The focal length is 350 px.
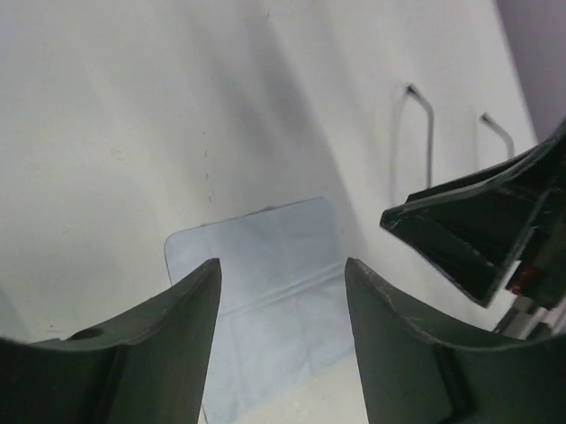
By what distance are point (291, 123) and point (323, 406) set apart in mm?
231

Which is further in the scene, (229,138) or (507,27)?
(507,27)

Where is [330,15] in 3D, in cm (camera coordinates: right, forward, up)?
(4.2, 31.1, 17.4)

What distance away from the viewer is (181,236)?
0.756 feet

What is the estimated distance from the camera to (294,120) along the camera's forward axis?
28.4 cm

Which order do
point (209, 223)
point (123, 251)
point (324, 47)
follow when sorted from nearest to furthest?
point (123, 251), point (209, 223), point (324, 47)

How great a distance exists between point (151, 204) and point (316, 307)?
0.490 feet

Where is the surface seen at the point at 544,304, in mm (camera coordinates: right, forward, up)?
(131, 172, -46)

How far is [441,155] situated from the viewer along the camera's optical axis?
38.2 centimetres

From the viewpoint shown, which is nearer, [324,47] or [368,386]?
[368,386]

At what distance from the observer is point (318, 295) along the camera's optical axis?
0.284m

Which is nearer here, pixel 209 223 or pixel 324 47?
pixel 209 223

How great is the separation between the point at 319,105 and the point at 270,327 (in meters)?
0.185

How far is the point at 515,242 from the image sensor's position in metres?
0.172

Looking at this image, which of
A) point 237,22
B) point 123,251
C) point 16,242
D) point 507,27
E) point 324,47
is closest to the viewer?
point 16,242

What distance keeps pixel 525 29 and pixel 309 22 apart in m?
0.388

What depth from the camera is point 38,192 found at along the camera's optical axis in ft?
0.627

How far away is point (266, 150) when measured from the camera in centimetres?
26.9

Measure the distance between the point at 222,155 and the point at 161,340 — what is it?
0.613ft

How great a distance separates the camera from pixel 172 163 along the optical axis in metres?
0.231

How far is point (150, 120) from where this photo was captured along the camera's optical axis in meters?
0.225

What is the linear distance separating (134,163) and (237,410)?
0.181 m

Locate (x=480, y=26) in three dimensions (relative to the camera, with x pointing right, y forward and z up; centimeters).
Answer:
(25.2, 44.3, 23.6)
